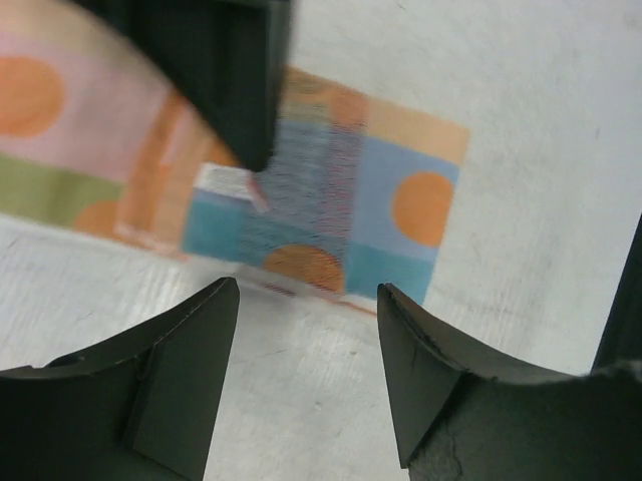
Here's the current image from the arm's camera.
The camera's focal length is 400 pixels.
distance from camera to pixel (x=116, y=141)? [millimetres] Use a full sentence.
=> Pixel (x=116, y=141) is at a depth of 214 mm.
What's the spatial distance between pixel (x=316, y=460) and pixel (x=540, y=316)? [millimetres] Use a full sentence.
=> Pixel (x=316, y=460) and pixel (x=540, y=316) are 178 mm apart.
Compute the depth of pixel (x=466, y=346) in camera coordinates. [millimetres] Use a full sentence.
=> The photo places pixel (x=466, y=346) at a depth of 86 mm.
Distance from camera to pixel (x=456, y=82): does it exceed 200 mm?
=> Yes
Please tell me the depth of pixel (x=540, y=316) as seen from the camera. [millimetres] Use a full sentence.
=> The range from the camera to pixel (x=540, y=316) is 270 mm.
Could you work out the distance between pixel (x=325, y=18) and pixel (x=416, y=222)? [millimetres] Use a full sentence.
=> In the real scene, pixel (x=325, y=18) and pixel (x=416, y=222) are separated by 137 mm, point to point.
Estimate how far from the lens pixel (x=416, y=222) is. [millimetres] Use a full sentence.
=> The camera sees pixel (x=416, y=222) at a depth of 245 mm.
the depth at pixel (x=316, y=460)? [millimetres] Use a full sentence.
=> Pixel (x=316, y=460) lies at roughly 240 mm from the camera.
